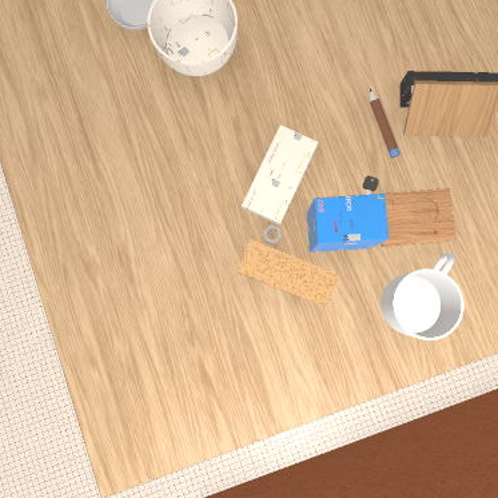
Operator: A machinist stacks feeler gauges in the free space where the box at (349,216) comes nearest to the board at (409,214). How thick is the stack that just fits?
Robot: approximately 0.016 m
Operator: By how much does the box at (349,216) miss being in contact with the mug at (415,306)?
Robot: approximately 0.055 m
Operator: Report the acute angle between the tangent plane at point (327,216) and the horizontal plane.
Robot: approximately 0 deg
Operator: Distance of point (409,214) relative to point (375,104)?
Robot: approximately 0.175 m
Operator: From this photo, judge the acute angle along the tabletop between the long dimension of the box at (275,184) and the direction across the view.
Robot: approximately 65 deg
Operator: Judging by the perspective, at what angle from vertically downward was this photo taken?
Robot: approximately 5 deg
